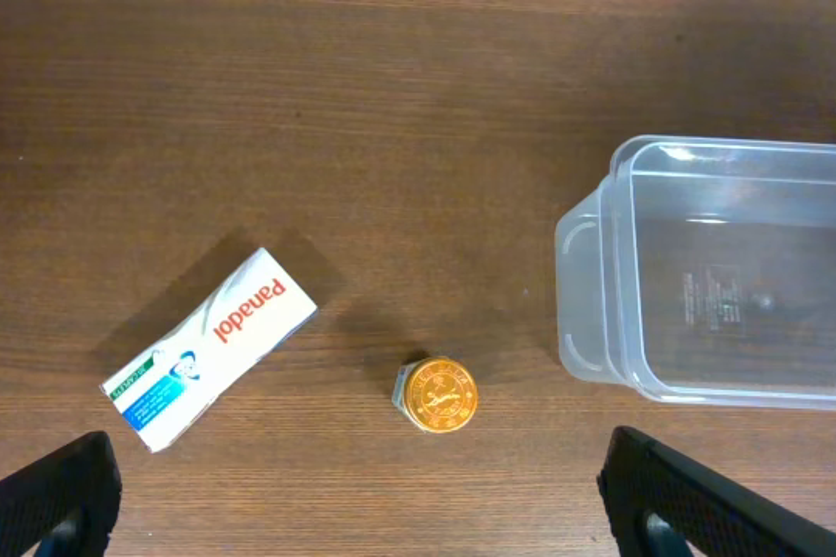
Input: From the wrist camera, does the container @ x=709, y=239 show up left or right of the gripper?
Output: right
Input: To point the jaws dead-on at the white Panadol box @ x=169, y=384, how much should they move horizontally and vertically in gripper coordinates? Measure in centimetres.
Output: left 11 and down 10
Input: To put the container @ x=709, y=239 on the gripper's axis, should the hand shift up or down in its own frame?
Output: down
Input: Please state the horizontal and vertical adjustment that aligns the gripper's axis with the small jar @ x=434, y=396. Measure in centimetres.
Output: right 4 and down 10
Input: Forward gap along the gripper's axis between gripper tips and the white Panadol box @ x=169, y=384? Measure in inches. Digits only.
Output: 6
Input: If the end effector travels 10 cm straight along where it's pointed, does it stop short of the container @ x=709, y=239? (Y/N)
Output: Y
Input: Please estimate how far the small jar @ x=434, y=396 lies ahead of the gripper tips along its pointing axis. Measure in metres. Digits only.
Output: 0.14
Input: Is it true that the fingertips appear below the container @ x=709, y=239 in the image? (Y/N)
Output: Y
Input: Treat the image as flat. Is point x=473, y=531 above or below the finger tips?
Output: below
